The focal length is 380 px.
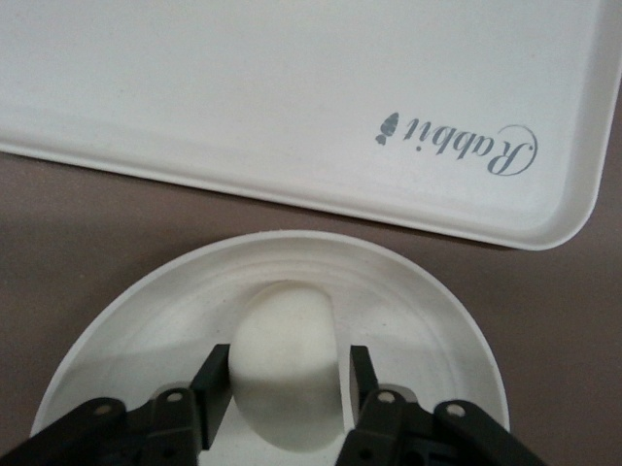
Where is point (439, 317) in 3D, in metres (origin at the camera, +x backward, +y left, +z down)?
(-0.168, -0.056, 0.036)

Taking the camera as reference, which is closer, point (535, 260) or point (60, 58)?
point (60, 58)

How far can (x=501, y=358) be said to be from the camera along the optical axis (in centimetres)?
19.7

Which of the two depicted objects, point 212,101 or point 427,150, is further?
point 427,150

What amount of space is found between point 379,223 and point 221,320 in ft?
0.281

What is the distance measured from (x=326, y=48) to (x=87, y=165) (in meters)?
0.114

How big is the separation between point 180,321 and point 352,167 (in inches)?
4.05

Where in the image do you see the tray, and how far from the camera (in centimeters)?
(292, 97), 16.9 centimeters

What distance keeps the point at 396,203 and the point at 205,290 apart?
3.78 inches

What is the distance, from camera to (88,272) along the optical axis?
15.9 centimetres

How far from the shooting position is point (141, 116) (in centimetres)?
15.6

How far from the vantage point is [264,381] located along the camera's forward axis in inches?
5.40

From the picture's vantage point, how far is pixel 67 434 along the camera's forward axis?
0.098m

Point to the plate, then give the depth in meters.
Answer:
(427, 321), 0.173 meters

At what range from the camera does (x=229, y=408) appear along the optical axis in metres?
0.171

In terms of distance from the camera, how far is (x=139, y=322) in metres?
0.151

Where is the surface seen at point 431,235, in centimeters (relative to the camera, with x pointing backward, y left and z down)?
(-18.6, -5.8, -0.1)

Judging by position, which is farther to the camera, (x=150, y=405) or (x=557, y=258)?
(x=557, y=258)

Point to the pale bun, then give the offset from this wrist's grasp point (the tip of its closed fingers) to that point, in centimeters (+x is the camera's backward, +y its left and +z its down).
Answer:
(288, 349), offset (2.5, -0.1, -2.0)

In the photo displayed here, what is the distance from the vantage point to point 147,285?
5.47 inches
